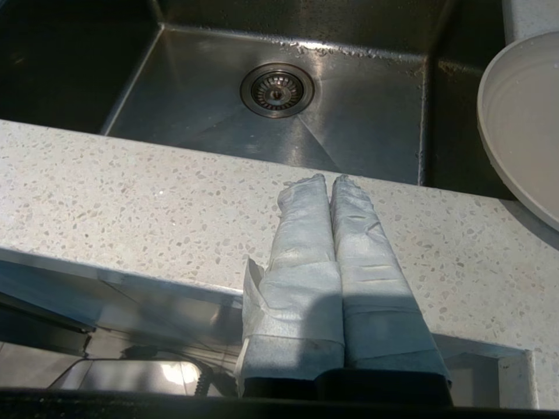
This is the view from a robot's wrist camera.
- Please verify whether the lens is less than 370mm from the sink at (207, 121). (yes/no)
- No
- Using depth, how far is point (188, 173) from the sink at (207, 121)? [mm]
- It's about 324mm.
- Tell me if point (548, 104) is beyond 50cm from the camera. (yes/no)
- No
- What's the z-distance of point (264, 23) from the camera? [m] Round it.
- Around 0.63m.
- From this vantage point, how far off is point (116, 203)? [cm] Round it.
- 26cm from the camera.
